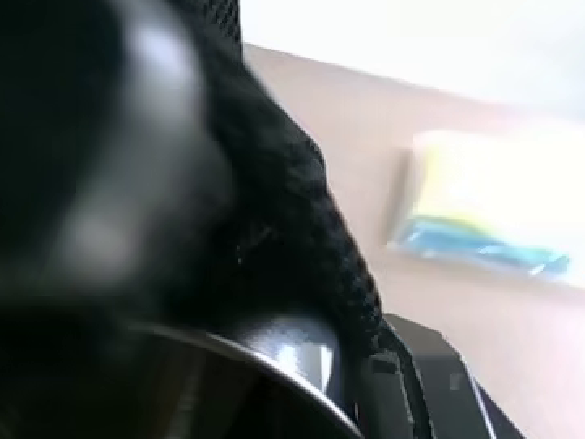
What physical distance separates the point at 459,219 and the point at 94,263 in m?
0.26

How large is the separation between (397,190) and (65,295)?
0.28 m

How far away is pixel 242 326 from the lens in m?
0.06

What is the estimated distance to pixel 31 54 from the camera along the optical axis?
64mm

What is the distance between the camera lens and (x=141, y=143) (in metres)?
0.07

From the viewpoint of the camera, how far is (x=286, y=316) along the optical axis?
6.6cm

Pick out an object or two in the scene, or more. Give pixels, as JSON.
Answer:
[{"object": "pouch fabric", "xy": [284, 204]}]

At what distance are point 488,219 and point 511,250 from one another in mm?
24

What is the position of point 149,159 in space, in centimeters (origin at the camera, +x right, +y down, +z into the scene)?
(-1.5, -0.6, 6.6)

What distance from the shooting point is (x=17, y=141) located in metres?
0.06

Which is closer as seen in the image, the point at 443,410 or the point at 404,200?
the point at 443,410

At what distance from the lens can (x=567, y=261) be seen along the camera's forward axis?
0.897 feet

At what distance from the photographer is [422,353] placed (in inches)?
2.85

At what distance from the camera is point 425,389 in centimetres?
6.7

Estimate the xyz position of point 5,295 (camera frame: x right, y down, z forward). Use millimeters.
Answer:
(-29, 8, 64)

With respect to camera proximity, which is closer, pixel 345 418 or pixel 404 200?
pixel 345 418
